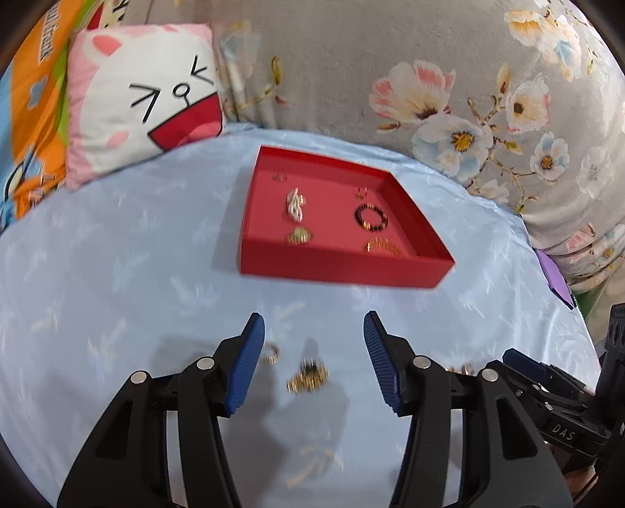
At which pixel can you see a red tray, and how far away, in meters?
(336, 270), 0.233 meters

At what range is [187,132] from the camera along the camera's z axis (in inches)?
14.57

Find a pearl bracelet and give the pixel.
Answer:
[295, 203]

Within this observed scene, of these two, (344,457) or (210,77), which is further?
(210,77)

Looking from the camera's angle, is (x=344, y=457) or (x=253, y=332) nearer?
(x=253, y=332)

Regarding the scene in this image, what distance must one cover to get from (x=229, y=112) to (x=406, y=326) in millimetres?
606

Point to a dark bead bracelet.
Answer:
(371, 218)

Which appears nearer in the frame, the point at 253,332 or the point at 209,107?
the point at 253,332

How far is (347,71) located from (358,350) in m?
0.52

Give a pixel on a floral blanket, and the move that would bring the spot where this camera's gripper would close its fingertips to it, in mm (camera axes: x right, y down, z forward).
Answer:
[430,78], offset (257, -417, 244)

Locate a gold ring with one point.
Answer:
[270, 354]

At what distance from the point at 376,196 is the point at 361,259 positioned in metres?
0.24

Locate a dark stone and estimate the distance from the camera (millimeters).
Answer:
(309, 367), 175 millimeters

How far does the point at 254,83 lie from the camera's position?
0.45 meters

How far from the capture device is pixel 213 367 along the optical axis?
0.07 m

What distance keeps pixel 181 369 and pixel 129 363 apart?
0.04 meters

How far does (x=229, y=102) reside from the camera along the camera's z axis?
0.49 meters

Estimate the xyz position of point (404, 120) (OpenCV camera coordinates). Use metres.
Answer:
(0.219, -0.316, 0.479)

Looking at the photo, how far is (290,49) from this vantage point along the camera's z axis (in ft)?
1.24

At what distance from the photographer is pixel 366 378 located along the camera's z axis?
17.9cm

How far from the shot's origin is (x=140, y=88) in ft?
0.82

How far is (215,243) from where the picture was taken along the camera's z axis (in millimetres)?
248

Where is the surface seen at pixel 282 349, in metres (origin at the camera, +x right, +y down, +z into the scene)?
(-0.024, 0.077, 0.182)
